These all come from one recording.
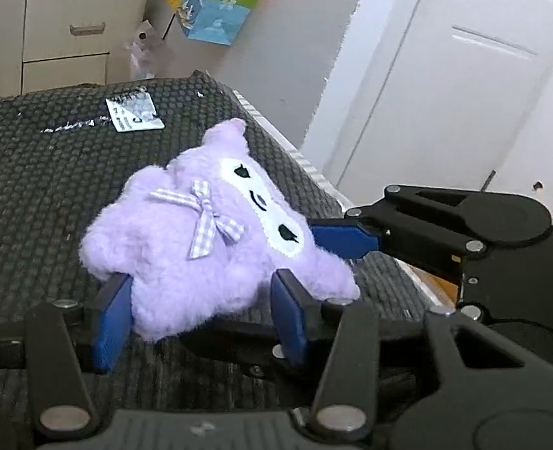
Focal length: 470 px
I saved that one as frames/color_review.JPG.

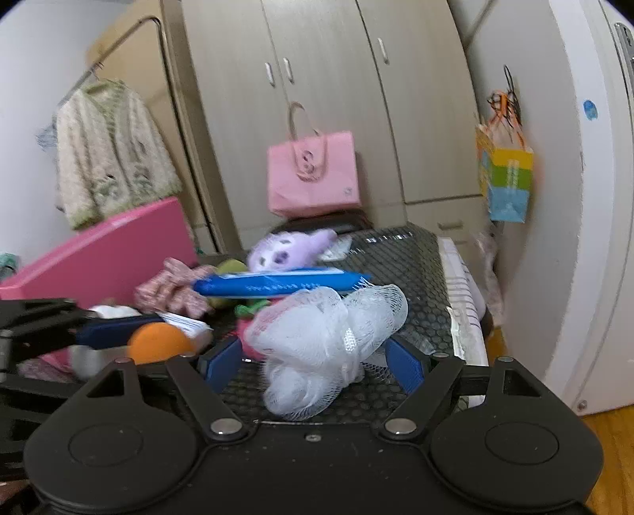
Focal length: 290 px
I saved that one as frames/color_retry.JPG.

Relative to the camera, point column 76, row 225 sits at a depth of 83 cm.
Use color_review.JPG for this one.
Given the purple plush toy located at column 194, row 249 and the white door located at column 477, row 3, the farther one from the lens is the white door.
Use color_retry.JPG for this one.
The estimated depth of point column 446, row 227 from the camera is 106 cm.
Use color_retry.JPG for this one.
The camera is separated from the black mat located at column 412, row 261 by 28 cm.
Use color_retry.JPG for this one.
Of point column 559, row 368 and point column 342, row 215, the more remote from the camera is point column 342, row 215.
